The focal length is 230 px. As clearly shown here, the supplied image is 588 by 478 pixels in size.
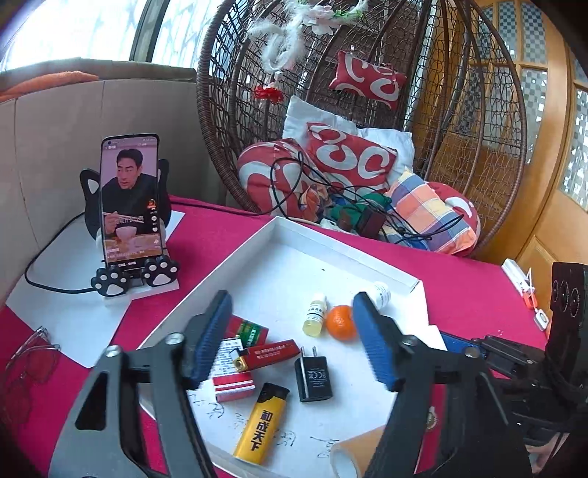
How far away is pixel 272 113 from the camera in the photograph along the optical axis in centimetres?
72.6

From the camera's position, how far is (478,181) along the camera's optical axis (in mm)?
591

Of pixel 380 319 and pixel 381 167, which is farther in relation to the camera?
pixel 381 167

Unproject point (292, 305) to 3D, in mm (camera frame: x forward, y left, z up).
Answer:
(266, -1, -77)

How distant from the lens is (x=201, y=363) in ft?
0.218

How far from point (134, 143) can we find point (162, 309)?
18.9 centimetres

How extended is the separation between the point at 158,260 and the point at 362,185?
717mm

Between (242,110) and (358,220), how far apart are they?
1.495ft

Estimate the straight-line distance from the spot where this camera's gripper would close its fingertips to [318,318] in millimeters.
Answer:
117

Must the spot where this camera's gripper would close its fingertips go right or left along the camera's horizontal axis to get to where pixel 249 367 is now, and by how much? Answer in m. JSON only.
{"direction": "left", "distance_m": 0.031}

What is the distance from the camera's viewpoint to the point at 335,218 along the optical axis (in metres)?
0.546

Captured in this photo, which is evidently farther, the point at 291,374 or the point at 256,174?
the point at 256,174

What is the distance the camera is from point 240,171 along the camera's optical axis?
449mm

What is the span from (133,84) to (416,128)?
1.073 metres

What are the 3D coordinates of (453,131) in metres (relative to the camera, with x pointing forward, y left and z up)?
(0.710, -0.708, 0.478)

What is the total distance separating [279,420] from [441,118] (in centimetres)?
110.9

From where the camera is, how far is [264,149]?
1.506 feet

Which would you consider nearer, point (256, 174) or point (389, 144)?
point (256, 174)

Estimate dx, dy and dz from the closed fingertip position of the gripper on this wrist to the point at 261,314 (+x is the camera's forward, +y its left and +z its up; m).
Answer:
(0.114, 0.033, -0.048)

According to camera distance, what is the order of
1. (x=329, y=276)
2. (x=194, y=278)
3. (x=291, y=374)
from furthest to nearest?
(x=329, y=276), (x=194, y=278), (x=291, y=374)

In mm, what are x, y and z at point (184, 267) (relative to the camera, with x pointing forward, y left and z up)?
(269, 138, -35)

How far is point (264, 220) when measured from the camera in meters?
0.406

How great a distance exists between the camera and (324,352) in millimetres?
222

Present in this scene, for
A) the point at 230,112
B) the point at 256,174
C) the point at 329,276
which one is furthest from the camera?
the point at 230,112

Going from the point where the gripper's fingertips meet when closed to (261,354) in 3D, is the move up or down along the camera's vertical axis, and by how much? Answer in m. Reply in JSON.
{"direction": "down", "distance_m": 0.056}

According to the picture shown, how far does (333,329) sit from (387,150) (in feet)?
2.627

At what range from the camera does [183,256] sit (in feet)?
0.931
